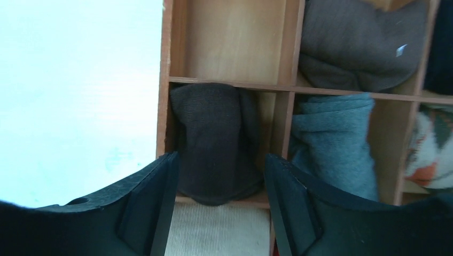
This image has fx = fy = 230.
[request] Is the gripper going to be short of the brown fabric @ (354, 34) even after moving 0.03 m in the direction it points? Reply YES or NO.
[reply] YES.
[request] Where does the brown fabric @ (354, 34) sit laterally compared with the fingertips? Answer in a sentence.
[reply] The left/right displacement of the brown fabric @ (354, 34) relative to the tool tip is 0.088 m right.
